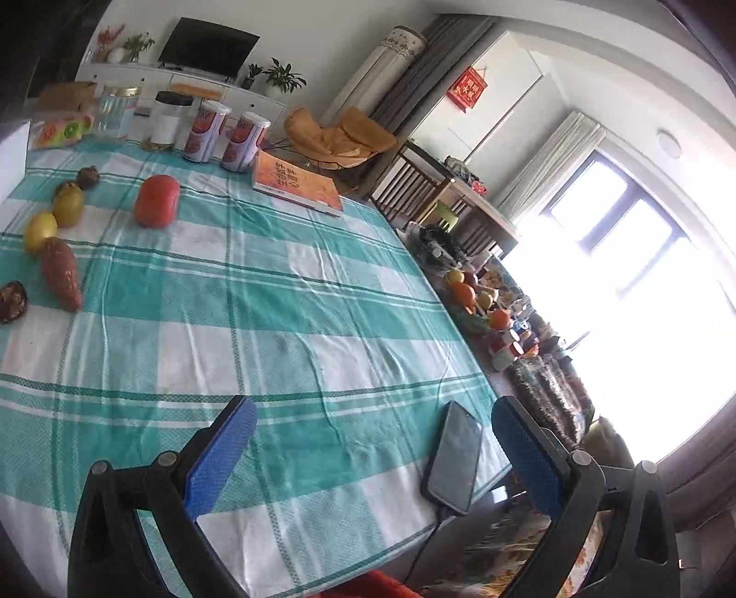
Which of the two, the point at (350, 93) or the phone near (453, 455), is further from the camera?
the point at (350, 93)
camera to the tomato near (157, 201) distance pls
24 cm
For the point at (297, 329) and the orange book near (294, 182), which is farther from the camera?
the orange book near (294, 182)
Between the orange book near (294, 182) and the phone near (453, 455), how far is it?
57 cm
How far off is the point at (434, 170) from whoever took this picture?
218 cm
